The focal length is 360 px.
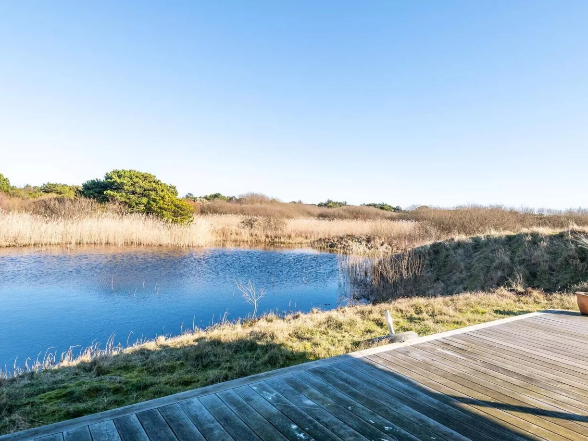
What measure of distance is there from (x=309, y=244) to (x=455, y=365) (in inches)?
718

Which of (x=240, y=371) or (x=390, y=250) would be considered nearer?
(x=240, y=371)

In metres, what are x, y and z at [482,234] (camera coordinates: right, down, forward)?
(6.76, 0.52, 12.99)

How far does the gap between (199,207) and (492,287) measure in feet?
82.1

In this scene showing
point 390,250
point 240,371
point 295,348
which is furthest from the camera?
point 390,250

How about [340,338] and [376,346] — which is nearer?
[376,346]

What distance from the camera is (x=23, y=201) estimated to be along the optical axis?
66.5 feet

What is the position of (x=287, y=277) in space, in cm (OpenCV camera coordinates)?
(-23, 191, 1220)

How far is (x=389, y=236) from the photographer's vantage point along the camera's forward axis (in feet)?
60.8

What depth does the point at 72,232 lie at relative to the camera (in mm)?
15808

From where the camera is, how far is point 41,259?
1239 cm

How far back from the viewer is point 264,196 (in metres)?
44.5

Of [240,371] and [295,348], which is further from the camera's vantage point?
[295,348]

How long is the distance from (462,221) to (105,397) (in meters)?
17.0

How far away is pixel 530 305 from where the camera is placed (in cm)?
718

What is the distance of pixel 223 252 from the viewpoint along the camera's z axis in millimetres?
16471

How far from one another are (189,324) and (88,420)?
5.27 metres

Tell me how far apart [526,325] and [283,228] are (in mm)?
18254

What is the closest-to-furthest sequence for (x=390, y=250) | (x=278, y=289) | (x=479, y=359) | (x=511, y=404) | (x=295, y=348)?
1. (x=511, y=404)
2. (x=479, y=359)
3. (x=295, y=348)
4. (x=278, y=289)
5. (x=390, y=250)

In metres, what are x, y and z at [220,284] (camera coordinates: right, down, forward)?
(-2.16, 1.90, 10.67)

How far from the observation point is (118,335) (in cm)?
654

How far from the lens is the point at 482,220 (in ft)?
55.8

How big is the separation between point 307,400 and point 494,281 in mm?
9806
